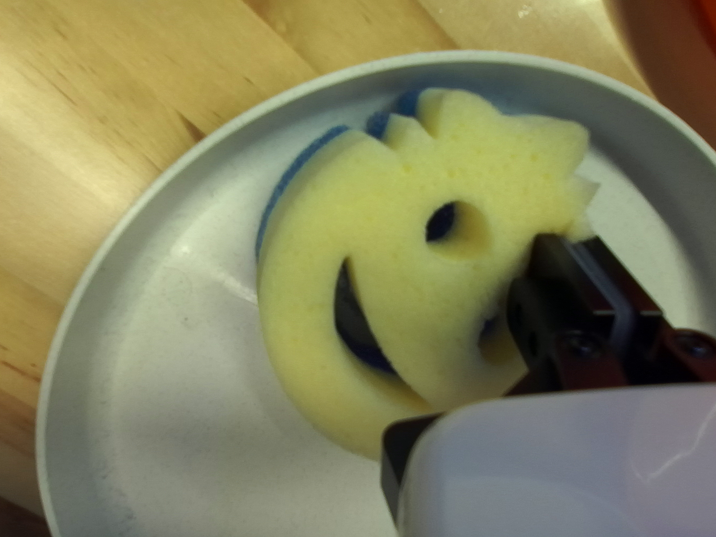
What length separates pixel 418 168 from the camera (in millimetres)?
146

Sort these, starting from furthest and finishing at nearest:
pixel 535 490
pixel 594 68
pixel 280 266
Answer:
pixel 594 68, pixel 280 266, pixel 535 490

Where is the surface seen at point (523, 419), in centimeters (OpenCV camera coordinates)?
(2.2, 2.0, 7.7)

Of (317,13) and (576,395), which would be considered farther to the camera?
(317,13)

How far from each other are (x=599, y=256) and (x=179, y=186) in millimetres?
114

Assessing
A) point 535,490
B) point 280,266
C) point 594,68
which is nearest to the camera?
point 535,490

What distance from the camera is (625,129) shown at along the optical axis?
0.578 ft

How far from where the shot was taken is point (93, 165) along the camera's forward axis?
6.46 inches

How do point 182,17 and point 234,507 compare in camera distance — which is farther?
point 234,507

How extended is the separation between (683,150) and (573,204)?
0.176 feet

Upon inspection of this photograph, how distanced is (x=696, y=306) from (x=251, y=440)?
0.552 feet

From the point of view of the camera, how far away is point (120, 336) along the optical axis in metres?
0.178

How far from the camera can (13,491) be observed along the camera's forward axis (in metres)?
0.192

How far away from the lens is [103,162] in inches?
6.46

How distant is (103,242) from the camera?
0.155 m

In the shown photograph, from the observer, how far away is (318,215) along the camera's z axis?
14.7 centimetres

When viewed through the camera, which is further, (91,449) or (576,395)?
(91,449)

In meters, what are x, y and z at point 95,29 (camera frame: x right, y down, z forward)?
(-0.072, -0.066, 0.153)

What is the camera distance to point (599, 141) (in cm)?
18.2

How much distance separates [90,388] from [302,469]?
8.1 centimetres

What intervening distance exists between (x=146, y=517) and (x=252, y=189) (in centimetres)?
12.7

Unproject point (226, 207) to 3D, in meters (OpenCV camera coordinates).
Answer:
(-0.041, -0.019, 0.174)
